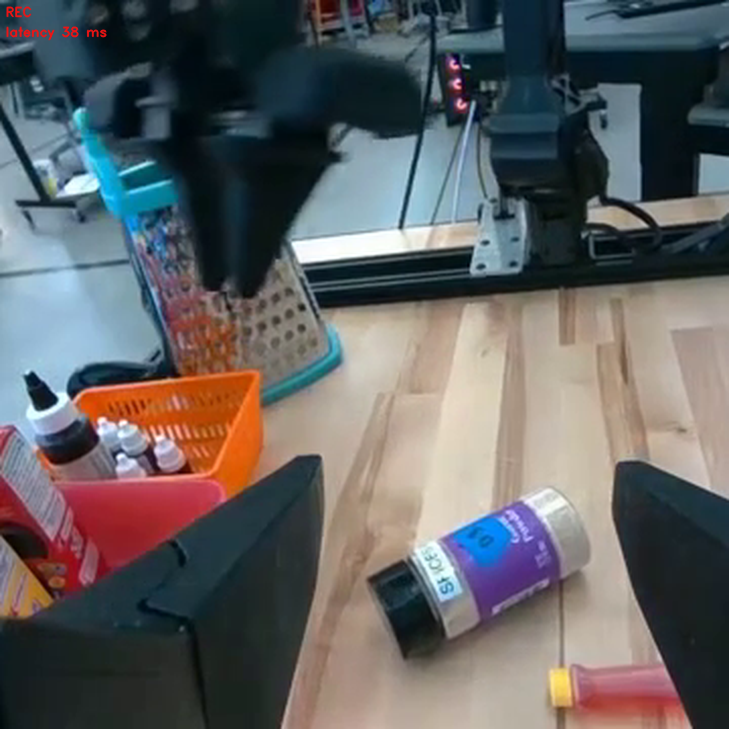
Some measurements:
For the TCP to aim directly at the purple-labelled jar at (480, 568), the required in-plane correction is 2 cm to the right and 15 cm down.
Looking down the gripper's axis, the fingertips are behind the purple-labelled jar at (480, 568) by 17 cm.
